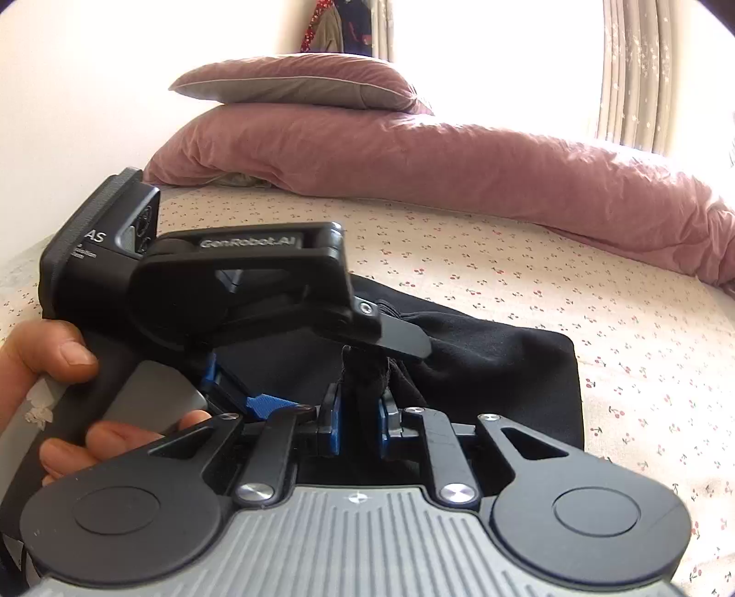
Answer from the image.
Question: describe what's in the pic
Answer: A hand-held black and grey gripper is pinching dark fabric on a bed with a small floral or cherry print, with a pink rolled-up quilt and a pillow at the back near a bright window.

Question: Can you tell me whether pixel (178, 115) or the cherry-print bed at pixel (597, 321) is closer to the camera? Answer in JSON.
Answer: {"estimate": "cherry-print bed at pixel (597, 321)"}

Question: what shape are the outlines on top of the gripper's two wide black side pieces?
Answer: Oval, nearly round

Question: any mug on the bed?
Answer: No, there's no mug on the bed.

